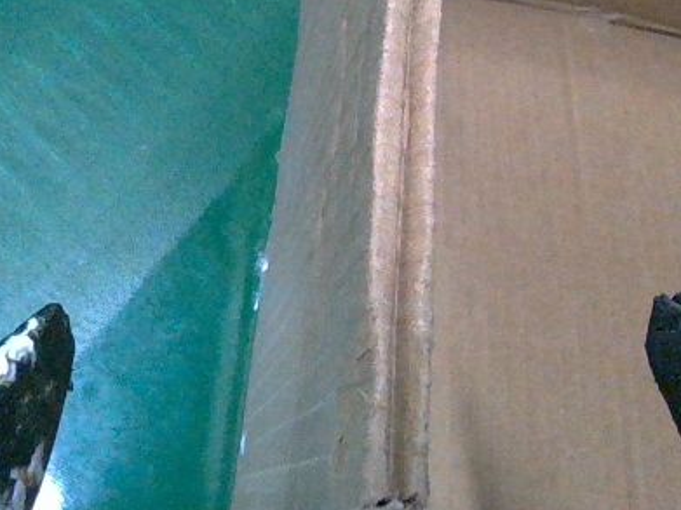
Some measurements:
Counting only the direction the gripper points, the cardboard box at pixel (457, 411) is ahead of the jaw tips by 11.1 centimeters.
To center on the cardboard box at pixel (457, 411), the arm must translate right.
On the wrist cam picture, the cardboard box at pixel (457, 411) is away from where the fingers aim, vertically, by 15.0 centimeters down.
